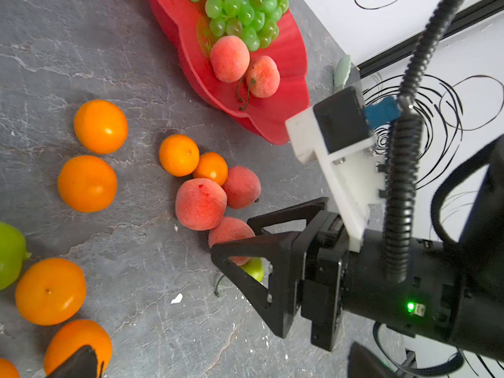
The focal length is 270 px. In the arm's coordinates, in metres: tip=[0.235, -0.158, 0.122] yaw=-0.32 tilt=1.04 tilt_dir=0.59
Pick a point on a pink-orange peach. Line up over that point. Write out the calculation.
Pink-orange peach: pixel (243, 184)
Where the gripper would land: (94, 323)
Error right in the picture ≈ 0.109 m
Error up in the picture ≈ 0.106 m
Picture right, in the arm's axes = (cos(yaw), sin(yaw)) = (cos(-0.32), sin(-0.32)) = (0.949, -0.315)
Picture up, in the arm's axes = (-sin(yaw), cos(yaw)) = (0.315, 0.949)
Move = error right · picture right + error up · picture up = 0.109 · (0.949, -0.315) + 0.106 · (0.315, 0.949) = (0.137, 0.066) m
Goal = tip + move = (0.235, -0.158) + (0.137, 0.066) = (0.372, -0.092) m
Length of the move = √(0.137² + 0.066²) = 0.152 m
Lined up to begin with (within 0.02 m)? 0.152 ≥ 0.02, so no
